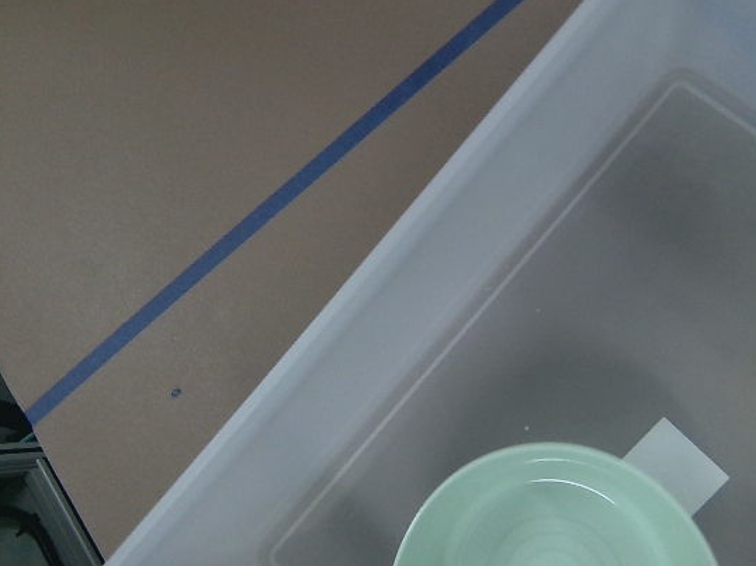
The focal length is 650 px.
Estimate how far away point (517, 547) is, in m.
0.263
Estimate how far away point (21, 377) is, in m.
0.345
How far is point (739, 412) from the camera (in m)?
0.267
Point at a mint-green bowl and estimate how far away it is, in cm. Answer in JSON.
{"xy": [559, 548], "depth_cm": 26.1}
